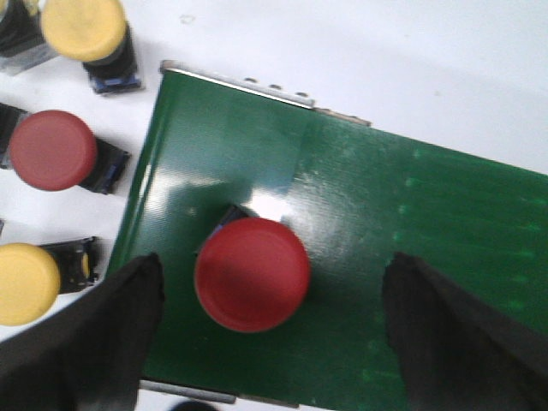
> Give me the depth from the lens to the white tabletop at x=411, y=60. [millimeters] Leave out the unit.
300
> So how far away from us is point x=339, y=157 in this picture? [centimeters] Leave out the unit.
22.1
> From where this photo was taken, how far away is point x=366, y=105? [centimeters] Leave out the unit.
29.5
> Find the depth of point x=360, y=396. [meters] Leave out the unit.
0.221
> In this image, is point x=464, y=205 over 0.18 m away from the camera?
Yes.
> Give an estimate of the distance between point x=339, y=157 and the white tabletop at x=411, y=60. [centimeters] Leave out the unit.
12.5
